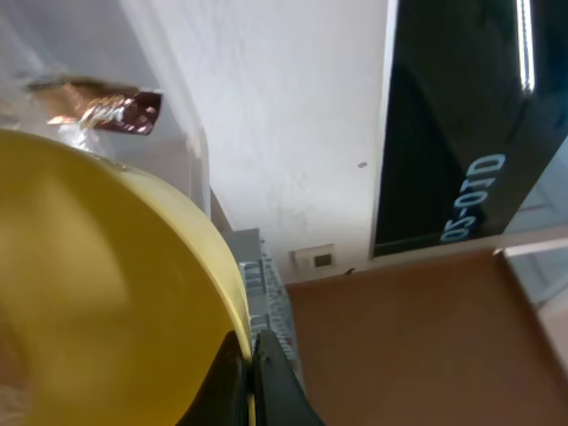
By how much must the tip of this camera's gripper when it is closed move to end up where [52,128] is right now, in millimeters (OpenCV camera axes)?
(-129, -84, 122)

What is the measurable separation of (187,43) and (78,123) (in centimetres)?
38.6

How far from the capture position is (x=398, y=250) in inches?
50.52

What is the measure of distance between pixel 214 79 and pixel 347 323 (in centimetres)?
88.7

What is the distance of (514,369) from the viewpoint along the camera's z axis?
112.3 centimetres

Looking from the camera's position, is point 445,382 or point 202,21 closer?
point 202,21

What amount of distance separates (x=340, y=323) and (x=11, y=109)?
116.3cm

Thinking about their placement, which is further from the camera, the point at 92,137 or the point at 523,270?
the point at 523,270

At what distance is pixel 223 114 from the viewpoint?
2.236 ft

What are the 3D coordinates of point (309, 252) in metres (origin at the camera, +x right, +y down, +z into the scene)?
(0.074, 0.120, 1.173)

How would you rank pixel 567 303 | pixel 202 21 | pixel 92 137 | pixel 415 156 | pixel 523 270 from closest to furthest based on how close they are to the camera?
pixel 92 137 < pixel 202 21 < pixel 415 156 < pixel 523 270 < pixel 567 303

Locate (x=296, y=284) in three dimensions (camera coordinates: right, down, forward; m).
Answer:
(0.039, 0.243, 1.315)

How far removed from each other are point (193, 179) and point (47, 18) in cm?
16.2

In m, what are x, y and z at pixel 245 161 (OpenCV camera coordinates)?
(-0.081, -0.106, 0.792)

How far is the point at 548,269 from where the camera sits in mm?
1637

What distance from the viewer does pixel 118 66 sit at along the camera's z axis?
29.8 centimetres

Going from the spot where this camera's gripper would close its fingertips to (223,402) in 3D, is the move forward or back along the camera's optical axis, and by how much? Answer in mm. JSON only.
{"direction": "back", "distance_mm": 35}

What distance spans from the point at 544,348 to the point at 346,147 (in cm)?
86.9

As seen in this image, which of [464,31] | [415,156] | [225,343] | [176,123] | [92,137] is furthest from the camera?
[415,156]

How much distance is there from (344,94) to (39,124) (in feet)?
1.872

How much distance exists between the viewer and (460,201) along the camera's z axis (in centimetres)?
111.7

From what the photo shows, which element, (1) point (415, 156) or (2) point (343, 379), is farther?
(2) point (343, 379)

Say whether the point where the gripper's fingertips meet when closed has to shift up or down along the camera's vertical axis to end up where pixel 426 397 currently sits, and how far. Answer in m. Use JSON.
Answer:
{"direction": "down", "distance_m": 0.480}

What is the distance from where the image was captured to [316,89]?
0.671 metres

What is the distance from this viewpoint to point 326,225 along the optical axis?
1.061 m

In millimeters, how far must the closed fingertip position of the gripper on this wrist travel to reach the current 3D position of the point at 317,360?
1157

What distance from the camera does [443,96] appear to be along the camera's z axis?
2.546 feet
